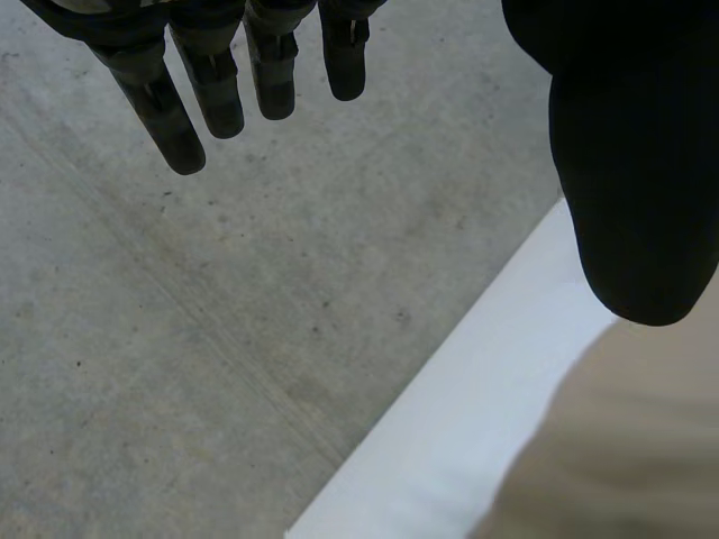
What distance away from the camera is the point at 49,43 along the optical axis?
590 mm

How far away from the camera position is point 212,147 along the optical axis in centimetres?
63.3

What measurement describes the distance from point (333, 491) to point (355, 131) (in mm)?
538

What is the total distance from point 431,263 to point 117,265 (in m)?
0.452

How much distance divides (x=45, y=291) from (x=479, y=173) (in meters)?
0.684

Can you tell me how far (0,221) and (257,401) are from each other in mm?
373

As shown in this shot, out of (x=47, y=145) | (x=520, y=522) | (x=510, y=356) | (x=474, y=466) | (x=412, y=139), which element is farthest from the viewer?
(x=412, y=139)

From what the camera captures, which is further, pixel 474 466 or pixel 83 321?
pixel 83 321

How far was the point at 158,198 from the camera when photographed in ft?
1.930

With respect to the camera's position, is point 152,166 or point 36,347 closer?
point 36,347

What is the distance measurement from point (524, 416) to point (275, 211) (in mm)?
437

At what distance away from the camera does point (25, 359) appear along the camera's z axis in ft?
1.606

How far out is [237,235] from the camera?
614 millimetres

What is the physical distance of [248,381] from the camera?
0.569 meters

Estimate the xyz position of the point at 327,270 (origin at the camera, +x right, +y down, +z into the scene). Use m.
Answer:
(-0.049, -0.005, 0.648)

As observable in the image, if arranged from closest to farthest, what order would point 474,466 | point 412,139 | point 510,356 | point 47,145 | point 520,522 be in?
1. point 520,522
2. point 474,466
3. point 510,356
4. point 47,145
5. point 412,139

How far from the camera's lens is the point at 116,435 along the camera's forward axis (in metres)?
0.502

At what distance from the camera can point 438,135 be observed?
0.792 m

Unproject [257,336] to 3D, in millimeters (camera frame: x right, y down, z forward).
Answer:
(-137, 84, 588)

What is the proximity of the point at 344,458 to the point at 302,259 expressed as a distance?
0.279 m

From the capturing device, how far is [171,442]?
52.0cm

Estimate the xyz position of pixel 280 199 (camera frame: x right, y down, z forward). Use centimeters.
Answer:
(-11.8, -10.9, 65.1)

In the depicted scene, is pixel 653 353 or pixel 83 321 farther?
pixel 83 321
